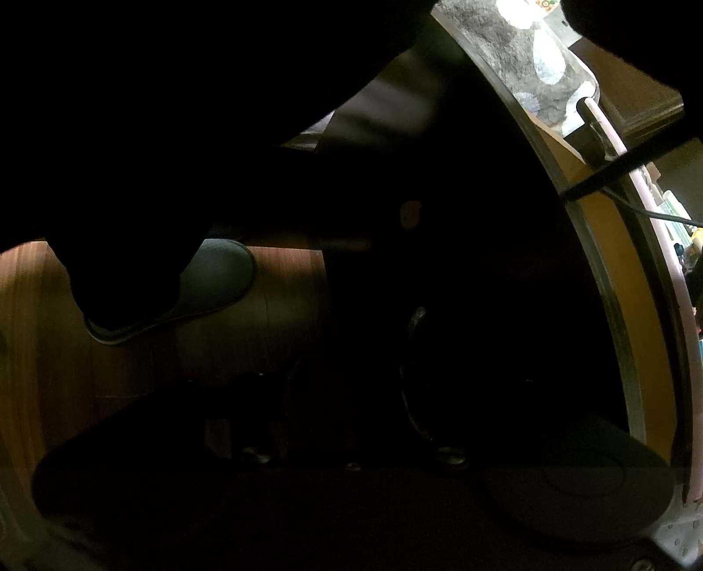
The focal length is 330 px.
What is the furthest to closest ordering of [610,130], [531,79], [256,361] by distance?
1. [256,361]
2. [531,79]
3. [610,130]

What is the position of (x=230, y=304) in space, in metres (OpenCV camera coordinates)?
(-0.177, 0.025, 0.443)

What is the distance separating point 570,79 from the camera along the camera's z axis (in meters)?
0.300

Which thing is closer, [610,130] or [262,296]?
[610,130]

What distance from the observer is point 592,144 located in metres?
0.266

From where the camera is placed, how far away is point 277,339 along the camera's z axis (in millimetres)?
466

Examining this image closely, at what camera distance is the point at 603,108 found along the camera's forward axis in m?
0.362

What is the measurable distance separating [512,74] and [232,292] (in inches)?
17.92

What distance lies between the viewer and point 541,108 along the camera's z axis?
0.336m

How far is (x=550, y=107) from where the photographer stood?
1.106 ft

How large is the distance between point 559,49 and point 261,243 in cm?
51.3

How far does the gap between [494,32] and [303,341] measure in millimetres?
481

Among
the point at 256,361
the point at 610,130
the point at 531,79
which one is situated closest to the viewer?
the point at 610,130

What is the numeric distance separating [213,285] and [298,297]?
0.144 meters

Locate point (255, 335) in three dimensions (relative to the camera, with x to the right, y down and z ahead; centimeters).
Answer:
(-14.3, 6.9, 45.0)

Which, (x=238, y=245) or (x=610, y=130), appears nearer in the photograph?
(x=610, y=130)

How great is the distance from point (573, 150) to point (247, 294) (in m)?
0.467

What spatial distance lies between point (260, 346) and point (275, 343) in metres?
0.024

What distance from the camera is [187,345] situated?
39.2 cm

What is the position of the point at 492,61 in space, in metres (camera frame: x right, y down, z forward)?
(0.147, -0.241, 0.267)

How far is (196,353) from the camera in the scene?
15.53 inches

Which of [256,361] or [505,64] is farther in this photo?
[256,361]

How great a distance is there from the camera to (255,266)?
0.481 metres
